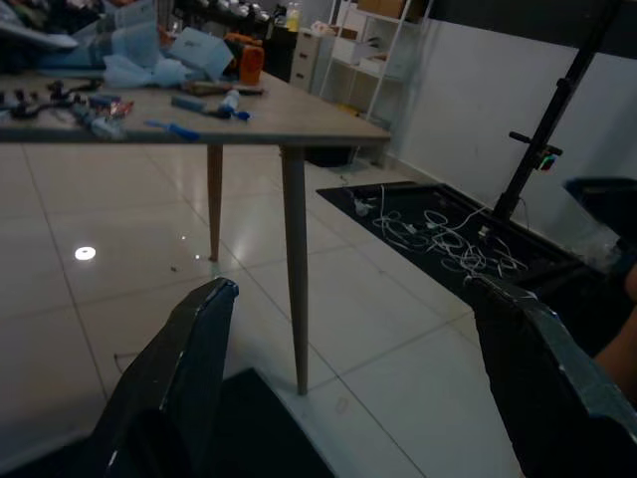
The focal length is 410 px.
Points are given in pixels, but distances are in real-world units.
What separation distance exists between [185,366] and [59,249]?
1.496 m

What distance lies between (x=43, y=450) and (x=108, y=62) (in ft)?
2.449

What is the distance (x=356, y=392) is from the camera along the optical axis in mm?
1078

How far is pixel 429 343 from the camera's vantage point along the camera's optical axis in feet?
4.339

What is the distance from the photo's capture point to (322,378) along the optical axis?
109.5cm

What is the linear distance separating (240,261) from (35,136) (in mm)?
1025

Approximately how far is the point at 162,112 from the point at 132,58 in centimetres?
19.6

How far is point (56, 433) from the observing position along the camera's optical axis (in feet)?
2.727

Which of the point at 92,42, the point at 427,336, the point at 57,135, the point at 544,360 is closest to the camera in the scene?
the point at 544,360

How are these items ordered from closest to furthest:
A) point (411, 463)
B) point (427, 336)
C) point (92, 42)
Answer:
point (92, 42) → point (411, 463) → point (427, 336)

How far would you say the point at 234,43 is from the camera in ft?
2.922

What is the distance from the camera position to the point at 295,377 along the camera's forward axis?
1.081 m

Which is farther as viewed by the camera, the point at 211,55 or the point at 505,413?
the point at 211,55

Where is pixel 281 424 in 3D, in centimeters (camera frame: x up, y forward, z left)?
(-44.2, 94.9, 9.8)

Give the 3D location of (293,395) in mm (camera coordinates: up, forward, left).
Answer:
(-405, 1027, 76)

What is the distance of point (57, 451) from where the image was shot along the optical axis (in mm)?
804

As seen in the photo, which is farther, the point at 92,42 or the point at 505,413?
the point at 92,42

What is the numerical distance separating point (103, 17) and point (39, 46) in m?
0.185

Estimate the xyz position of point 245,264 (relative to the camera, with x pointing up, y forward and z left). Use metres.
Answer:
(-0.103, 1.468, 0.280)

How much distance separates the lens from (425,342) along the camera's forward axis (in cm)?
132.3

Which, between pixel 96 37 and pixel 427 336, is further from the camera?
pixel 427 336

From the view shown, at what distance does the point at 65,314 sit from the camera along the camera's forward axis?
1097mm

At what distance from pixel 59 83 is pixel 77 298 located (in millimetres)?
764
